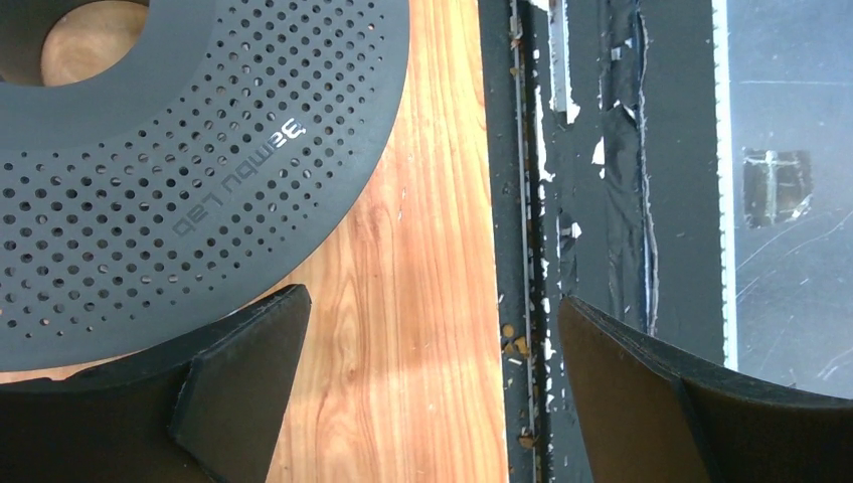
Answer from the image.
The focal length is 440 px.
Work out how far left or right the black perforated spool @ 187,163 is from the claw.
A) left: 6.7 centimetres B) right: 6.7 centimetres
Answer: A
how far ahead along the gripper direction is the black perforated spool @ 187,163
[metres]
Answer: 0.010 metres
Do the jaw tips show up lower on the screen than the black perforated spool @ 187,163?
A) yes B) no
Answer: A
